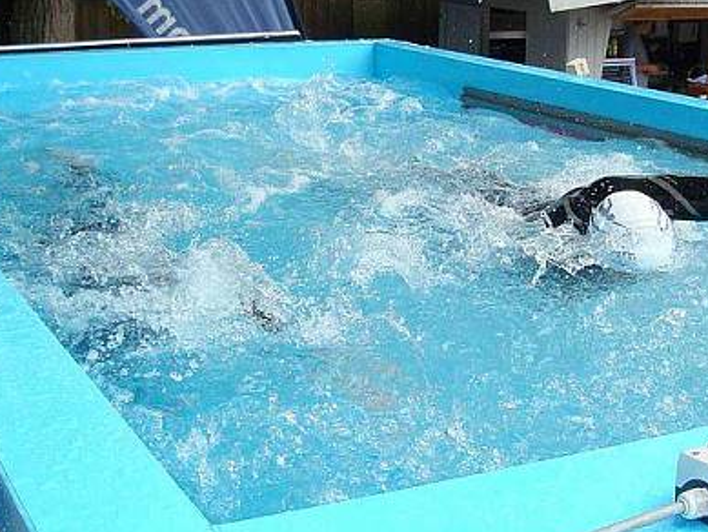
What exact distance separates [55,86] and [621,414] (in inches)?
200

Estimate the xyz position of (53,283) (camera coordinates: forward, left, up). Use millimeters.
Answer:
(3747, 887, -49)

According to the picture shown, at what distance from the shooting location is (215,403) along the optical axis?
290 cm

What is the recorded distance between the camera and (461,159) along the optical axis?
17.9 ft

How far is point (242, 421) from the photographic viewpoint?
9.17ft

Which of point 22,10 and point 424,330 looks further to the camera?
point 22,10

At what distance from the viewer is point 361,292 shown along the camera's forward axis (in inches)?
145

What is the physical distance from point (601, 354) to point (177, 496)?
1.94 m

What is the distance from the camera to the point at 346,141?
5.92 meters

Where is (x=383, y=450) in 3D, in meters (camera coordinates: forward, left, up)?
(2.64, -0.06, -0.39)

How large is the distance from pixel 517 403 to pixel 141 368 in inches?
37.1

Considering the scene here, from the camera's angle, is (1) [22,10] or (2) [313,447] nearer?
(2) [313,447]

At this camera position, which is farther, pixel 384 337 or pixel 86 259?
pixel 86 259

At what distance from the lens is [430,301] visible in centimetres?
360

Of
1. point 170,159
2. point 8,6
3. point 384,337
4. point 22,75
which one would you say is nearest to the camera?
point 384,337

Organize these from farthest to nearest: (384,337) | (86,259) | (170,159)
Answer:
(170,159) → (86,259) → (384,337)

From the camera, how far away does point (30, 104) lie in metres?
6.83

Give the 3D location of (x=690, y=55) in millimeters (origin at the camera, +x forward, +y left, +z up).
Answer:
(12134, -3410, 2131)

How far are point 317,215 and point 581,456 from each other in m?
3.00

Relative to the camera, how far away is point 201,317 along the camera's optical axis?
3.45 metres

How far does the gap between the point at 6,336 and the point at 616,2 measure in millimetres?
8145

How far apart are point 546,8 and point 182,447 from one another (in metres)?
7.38

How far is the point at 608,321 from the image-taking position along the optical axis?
3.43m
